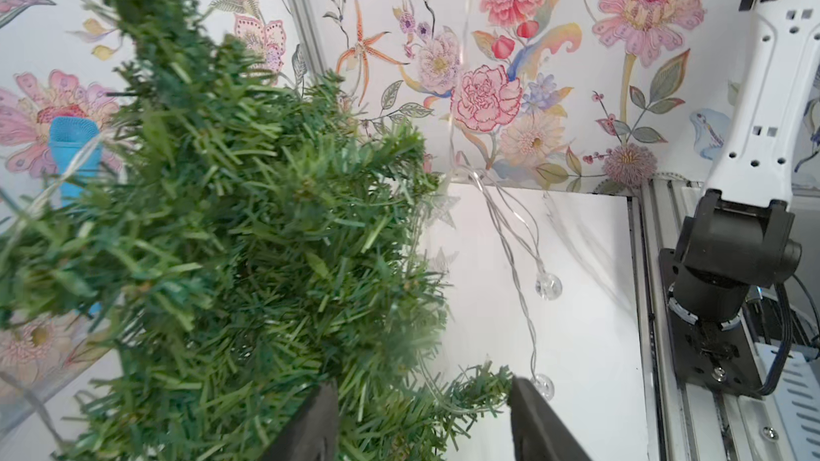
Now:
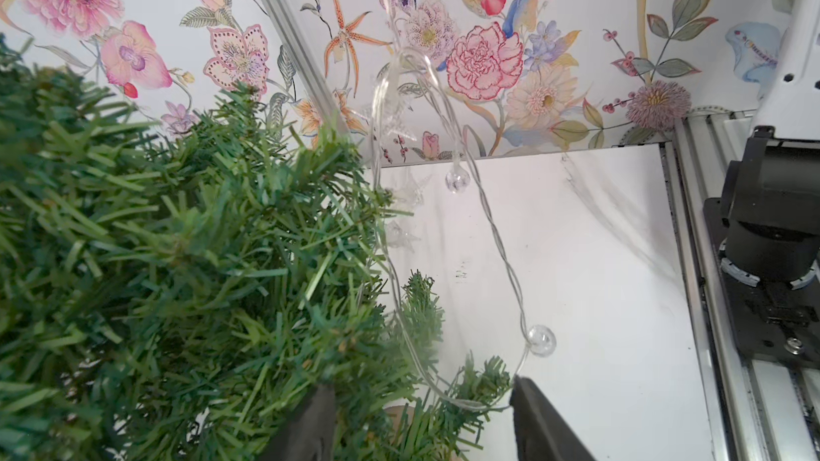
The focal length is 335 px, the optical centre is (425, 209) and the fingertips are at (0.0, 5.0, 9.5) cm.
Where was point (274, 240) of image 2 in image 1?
[345, 201]
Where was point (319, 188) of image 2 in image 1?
[387, 169]
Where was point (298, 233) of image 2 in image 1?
[359, 200]
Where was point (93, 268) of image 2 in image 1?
[218, 188]
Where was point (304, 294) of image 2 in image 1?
[363, 245]
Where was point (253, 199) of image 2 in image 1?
[336, 166]
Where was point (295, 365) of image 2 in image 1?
[347, 303]
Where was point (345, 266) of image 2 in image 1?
[396, 229]
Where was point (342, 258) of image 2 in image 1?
[394, 222]
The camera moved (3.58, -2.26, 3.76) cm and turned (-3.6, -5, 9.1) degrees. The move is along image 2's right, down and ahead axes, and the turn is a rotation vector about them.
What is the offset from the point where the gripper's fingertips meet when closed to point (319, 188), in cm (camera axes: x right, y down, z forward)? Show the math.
In image 1: (387, 169)
Lens distortion: small
Without the rotation = (387, 169) rotated by (3.6, 5, -9.1) degrees = (409, 152)
Disparity in x = 409 - 319 = 90 px
Pixels from centre = 409 - 425 = -16 px
Depth = (focal length * move right - pixels from centre * move ahead) / disparity = (335 * 3.58 - (-16) * 3.76) / 90 = (1199.3 - (-60.16)) / 90 = 1259.46 / 90 = 14.0 cm
Right of the camera = (x - centre x) * depth / focal length = (319 - 425) * 14.0 / 335 = -4.4 cm
Down from the camera = (y - centre y) * depth / focal length = (188 - 209) * 14.0 / 335 = -0.9 cm
From the fingertips = (right, down, depth) - fingertips = (-4.4, -0.9, 14.0) - (0.0, 5.0, 9.5) = (-4.4, -5.9, 4.5) cm
If I closed now, would that point be between the fingertips? no
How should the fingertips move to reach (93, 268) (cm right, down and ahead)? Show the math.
In image 1: (218, 188)
Lens distortion: small
Without the rotation = (218, 188) rotated by (3.6, 5, -9.1) degrees = (254, 198)
Disparity in x = 254 - 93 = 161 px
Pixels from centre = 254 - 425 = -171 px
Depth = (focal length * move right - pixels from centre * move ahead) / disparity = (335 * 3.58 - (-171) * 3.76) / 161 = (1199.3 - (-642.96)) / 161 = 1842.26 / 161 = 11.4 cm
Right of the camera = (x - centre x) * depth / focal length = (93 - 425) * 11.4 / 335 = -11.3 cm
Down from the camera = (y - centre y) * depth / focal length = (268 - 209) * 11.4 / 335 = 2.0 cm
From the fingertips = (right, down, depth) - fingertips = (-11.3, 2.0, 11.4) - (0.0, 5.0, 9.5) = (-11.3, -3.0, 1.9) cm
If I closed now, would that point be between the fingertips? no
